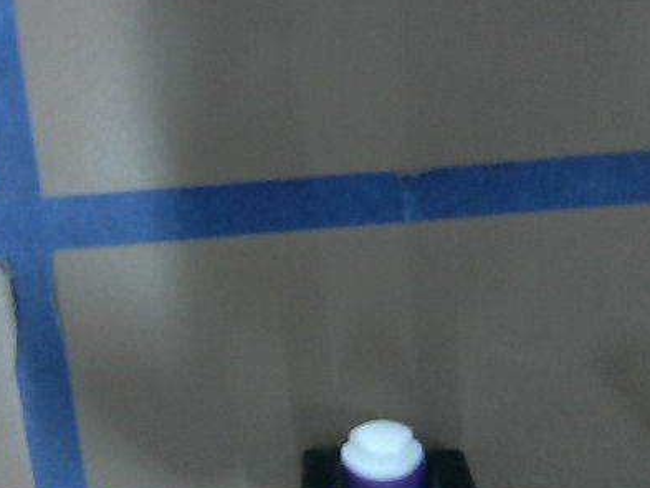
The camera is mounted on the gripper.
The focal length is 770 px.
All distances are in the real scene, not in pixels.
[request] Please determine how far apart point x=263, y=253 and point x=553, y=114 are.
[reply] roughly 59 millimeters
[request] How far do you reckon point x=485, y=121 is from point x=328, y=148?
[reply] roughly 29 millimeters
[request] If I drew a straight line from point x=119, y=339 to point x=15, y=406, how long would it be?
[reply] roughly 24 millimeters
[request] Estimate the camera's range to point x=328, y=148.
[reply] roughly 140 millimeters
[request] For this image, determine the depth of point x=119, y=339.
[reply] roughly 146 millimeters
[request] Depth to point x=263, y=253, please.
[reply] roughly 144 millimeters
